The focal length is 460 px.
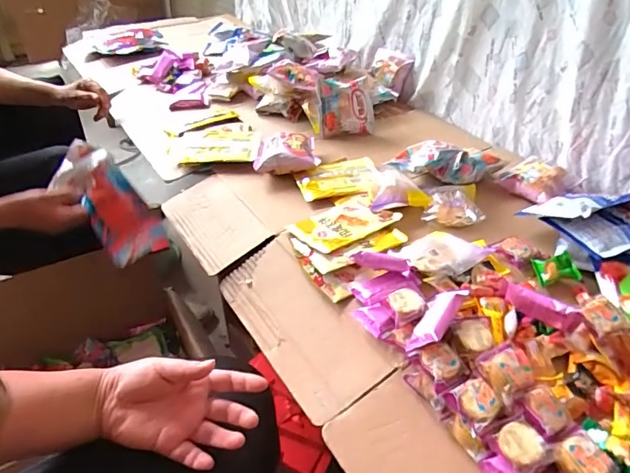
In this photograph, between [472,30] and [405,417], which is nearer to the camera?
[405,417]

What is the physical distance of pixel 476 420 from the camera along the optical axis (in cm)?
46.7

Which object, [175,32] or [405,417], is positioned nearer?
[405,417]

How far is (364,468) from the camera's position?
48.2 cm

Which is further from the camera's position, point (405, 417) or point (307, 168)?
point (307, 168)

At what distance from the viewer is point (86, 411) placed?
0.475m

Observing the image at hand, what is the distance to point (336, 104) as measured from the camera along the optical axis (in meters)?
0.931

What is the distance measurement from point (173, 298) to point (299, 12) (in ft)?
2.965

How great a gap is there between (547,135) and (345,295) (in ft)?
1.728

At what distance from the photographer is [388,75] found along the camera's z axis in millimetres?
1087

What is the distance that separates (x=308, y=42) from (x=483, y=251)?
689 millimetres

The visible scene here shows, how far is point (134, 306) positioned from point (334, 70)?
0.662 m

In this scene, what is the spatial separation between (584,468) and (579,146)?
563 mm

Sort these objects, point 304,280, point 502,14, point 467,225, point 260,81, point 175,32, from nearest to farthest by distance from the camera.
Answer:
point 304,280 < point 467,225 < point 502,14 < point 260,81 < point 175,32

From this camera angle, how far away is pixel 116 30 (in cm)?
150.2

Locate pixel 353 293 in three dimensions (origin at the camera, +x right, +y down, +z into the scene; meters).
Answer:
(0.053, 0.075, 0.619)

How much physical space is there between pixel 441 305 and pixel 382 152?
1.572ft

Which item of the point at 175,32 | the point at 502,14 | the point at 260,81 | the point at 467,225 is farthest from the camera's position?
the point at 175,32

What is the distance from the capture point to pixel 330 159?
2.948 feet

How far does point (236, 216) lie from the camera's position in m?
0.772

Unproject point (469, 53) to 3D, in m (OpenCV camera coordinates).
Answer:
(0.312, -0.370, 0.907)

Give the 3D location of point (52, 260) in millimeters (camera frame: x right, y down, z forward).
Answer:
(-483, 43, 876)

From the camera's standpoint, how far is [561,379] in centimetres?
51.9
